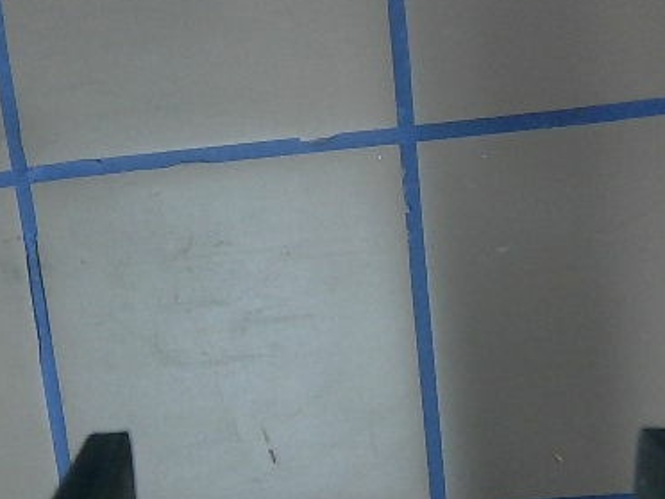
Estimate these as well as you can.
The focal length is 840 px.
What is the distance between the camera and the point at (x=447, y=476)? 52.4 cm or so.
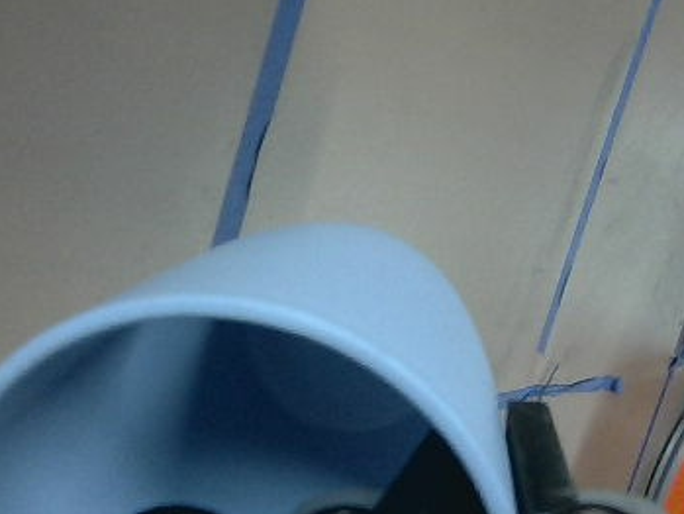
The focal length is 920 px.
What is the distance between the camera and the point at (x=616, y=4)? 40.8 cm or so.
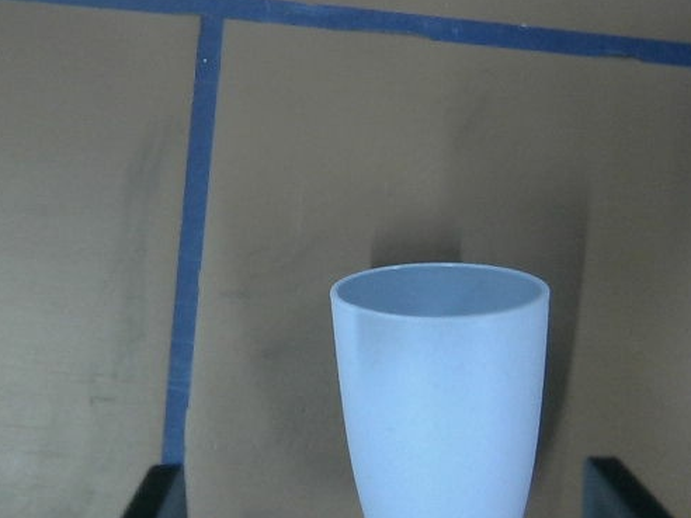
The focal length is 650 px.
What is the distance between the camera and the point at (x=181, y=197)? 27.4 cm or so.
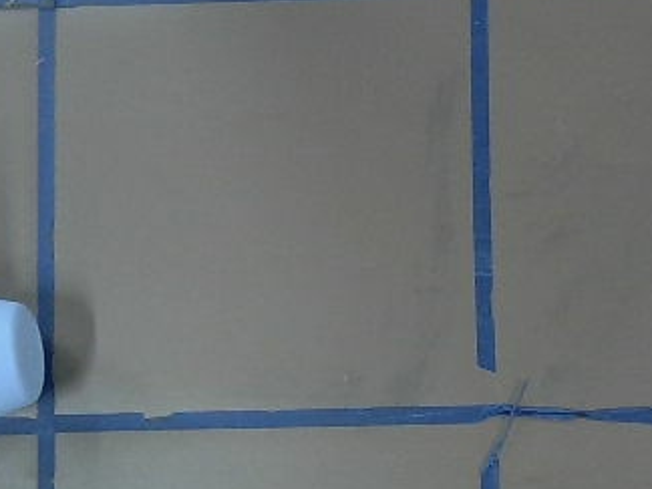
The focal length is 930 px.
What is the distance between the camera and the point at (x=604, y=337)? 50.2 cm or so.
